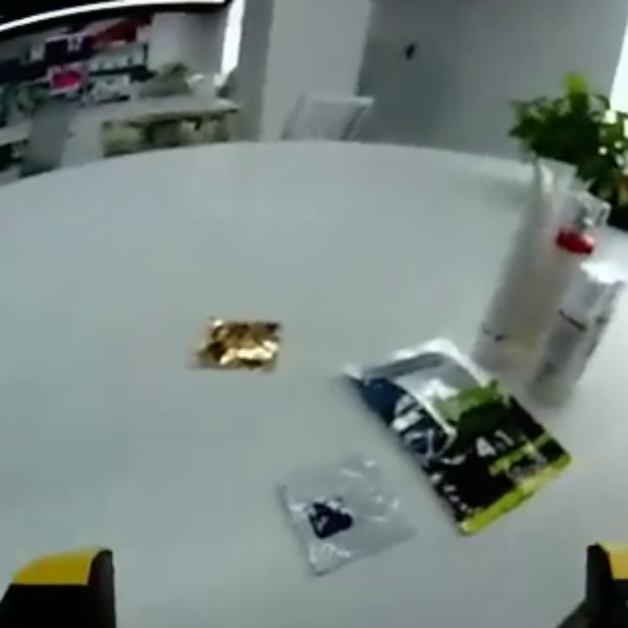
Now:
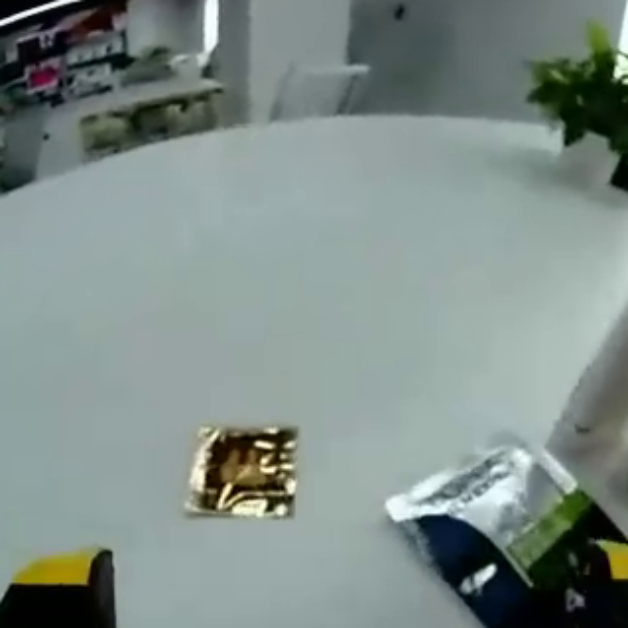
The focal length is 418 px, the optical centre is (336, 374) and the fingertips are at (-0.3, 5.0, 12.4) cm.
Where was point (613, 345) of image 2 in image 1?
[510, 270]
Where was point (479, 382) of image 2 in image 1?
[423, 314]
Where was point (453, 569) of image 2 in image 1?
[389, 411]
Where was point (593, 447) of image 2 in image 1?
[509, 359]
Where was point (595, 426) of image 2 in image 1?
[506, 336]
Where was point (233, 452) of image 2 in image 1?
[232, 333]
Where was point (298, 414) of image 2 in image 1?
[285, 317]
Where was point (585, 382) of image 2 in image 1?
[493, 300]
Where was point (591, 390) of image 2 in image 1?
[497, 304]
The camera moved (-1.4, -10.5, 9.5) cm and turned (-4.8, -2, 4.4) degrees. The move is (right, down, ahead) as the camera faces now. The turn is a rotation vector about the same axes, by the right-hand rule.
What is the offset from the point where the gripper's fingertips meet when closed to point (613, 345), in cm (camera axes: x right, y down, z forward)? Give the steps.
In image 1: (510, 270)
Lens distortion: too large to triangulate
Depth ≈ 18.9 cm
Right of the camera ≈ 14.9 cm
Down from the camera ≈ -1.6 cm
Offset = (right, down, depth) - fingertips = (14.9, -1.6, 18.9) - (-0.3, 5.0, 12.4) = (15.2, -6.6, 6.5) cm
Between the fingers? no
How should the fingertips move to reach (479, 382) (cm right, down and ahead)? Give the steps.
In image 1: (423, 314)
Lens distortion: small
With the camera's turn undone = (423, 314) rotated by (4.8, 2, -4.4) degrees = (434, 270)
Disparity in y = 270 - 382 = -112 px
Pixels from centre = 270 - 374 = -104 px
Depth = (focal length * move down - pixels from centre * move ahead) / disparity = (418 * (-10.5) - (-104) * 9.5) / (-112) = (-4389 - (-988)) / (-112) = -3401 / (-112) = 30.4 cm
Right of the camera ≈ 10.8 cm
Down from the camera ≈ 0.6 cm
Offset = (right, down, depth) - fingertips = (10.8, 0.6, 30.4) - (-0.3, 5.0, 12.4) = (11.1, -4.4, 18.0) cm
Between the fingers? no
